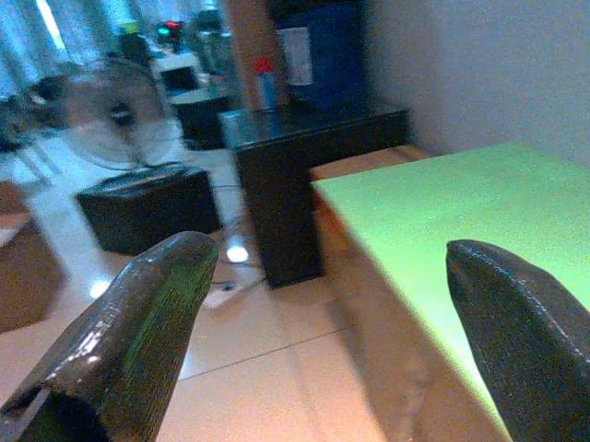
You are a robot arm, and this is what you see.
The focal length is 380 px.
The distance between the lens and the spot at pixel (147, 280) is 2.8 in.
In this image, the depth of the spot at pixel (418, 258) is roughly 19.1 in.
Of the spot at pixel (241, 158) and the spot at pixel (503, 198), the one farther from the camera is the spot at pixel (241, 158).
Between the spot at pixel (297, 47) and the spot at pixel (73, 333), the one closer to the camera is the spot at pixel (73, 333).
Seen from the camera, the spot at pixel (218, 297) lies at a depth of 48.1 in.
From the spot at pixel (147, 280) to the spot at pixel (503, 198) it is 25.2 in.
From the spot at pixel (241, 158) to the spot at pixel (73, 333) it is 37.7 in.
